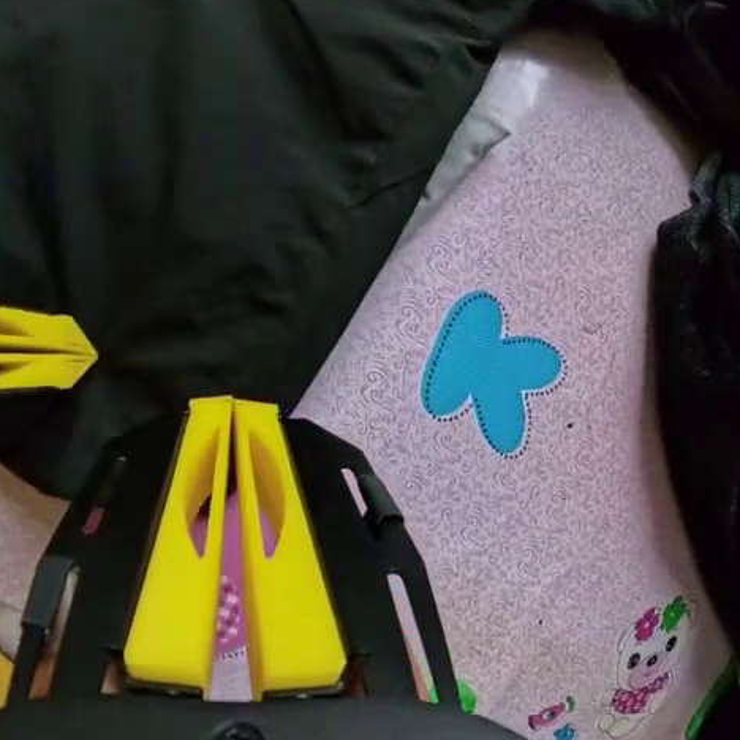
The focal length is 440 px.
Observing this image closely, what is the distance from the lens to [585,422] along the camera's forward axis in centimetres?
24.3

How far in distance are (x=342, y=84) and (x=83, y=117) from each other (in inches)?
4.55

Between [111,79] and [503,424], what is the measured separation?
0.250 m

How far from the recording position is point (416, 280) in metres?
0.208

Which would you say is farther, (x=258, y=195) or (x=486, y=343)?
(x=486, y=343)

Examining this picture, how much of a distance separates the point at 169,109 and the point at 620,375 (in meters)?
0.269

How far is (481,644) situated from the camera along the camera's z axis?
0.749ft

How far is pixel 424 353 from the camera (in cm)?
20.9

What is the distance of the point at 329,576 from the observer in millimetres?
71

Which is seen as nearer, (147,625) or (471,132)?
(147,625)

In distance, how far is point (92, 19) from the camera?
0.486 feet

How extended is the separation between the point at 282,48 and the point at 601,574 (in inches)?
13.21

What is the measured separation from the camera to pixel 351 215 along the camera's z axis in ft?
0.571

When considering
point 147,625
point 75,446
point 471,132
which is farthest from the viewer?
point 471,132

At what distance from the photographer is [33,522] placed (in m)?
0.168

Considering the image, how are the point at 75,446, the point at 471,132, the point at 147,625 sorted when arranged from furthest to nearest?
the point at 471,132 > the point at 75,446 > the point at 147,625

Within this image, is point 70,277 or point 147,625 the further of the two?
point 70,277

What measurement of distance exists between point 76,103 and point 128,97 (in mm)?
25

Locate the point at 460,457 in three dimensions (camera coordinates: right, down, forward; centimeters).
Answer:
(4.7, 4.2, 22.2)

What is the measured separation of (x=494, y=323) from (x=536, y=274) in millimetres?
39

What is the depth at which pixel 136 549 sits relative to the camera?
2.53 inches

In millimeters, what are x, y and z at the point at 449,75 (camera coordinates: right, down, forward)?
(45, -132, 182)

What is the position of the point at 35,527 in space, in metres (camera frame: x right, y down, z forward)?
(-0.165, 0.080, 0.169)
